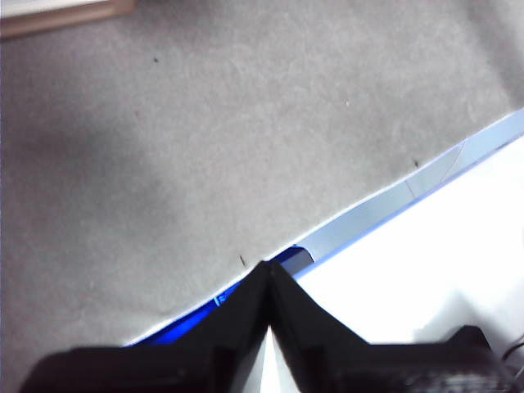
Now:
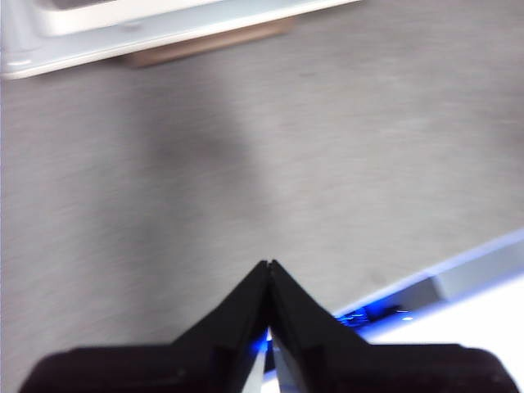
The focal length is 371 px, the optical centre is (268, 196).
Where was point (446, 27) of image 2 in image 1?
[283, 17]
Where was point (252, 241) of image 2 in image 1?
[105, 242]
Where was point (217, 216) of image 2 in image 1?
[59, 220]
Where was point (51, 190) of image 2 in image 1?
out of view
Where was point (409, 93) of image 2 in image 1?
[255, 80]
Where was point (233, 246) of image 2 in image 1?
[83, 250]
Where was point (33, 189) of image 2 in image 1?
out of view
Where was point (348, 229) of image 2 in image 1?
[209, 216]
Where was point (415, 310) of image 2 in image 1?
hidden
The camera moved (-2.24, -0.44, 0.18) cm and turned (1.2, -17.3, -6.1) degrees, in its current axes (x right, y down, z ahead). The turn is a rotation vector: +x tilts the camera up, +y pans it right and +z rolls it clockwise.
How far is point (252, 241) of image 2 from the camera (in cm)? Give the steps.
Same point in image 1: (105, 242)
Lens distortion: small
With the camera's turn undone = (105, 242) rotated by (-1.2, 17.3, 6.1) degrees = (222, 235)
Disparity in x = 222 − 252 = -30 px
Pixels from centre = 222 − 268 = -46 px
Depth = (focal length × move right − pixels from centre × move ahead) / disparity = (371 × (-2.24) − (-46) × 0.18) / (-30) = (-831.04 − (-8.28)) / (-30) = -822.76 / (-30) = 27.4 cm
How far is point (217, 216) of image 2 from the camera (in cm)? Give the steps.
Same point in image 1: (59, 220)
Lens distortion: small
With the camera's turn undone = (59, 220) rotated by (-1.2, 17.3, 6.1) degrees = (187, 210)
Disparity in x = 187 − 217 = -30 px
Pixels from centre = 187 − 268 = -81 px
Depth = (focal length × move right − pixels from centre × move ahead) / disparity = (371 × (-2.24) − (-81) × 0.18) / (-30) = (-831.04 − (-14.58)) / (-30) = -816.46 / (-30) = 27.2 cm
